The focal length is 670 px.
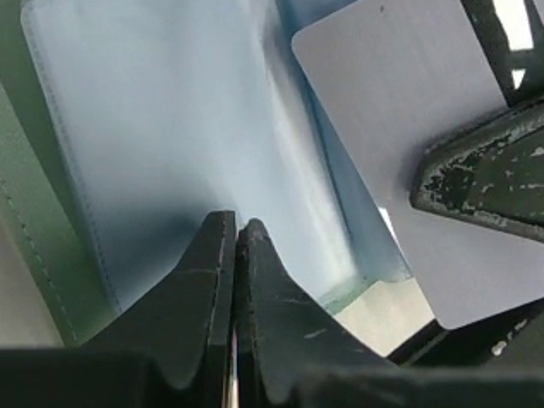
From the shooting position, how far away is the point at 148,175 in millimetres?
142

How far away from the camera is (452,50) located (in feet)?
0.468

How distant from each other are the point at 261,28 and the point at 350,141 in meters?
0.033

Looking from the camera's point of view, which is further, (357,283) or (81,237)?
(357,283)

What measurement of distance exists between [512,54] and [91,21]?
8.7cm

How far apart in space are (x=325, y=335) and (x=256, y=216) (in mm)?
74

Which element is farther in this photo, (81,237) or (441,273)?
(441,273)

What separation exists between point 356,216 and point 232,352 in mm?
92

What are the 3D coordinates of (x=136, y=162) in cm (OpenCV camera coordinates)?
(-2.9, -0.9, 14.0)

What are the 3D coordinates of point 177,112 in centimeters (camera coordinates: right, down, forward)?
(-2.0, -2.0, 14.3)

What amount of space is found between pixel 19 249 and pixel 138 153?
31 mm

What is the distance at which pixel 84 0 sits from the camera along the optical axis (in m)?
0.129

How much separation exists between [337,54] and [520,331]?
0.123 meters

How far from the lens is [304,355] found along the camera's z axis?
3.07 inches

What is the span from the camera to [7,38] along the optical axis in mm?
124

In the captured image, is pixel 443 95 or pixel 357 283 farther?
pixel 357 283

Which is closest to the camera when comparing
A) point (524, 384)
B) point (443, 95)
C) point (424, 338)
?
point (524, 384)

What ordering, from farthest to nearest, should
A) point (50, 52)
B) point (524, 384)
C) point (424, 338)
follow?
point (424, 338) → point (50, 52) → point (524, 384)

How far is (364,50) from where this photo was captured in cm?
14.7

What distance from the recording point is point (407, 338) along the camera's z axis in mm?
198

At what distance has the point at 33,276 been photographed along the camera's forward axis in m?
0.133

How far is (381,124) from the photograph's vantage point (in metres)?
0.154

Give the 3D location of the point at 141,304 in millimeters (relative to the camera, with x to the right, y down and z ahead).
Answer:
(-19, 14, 95)
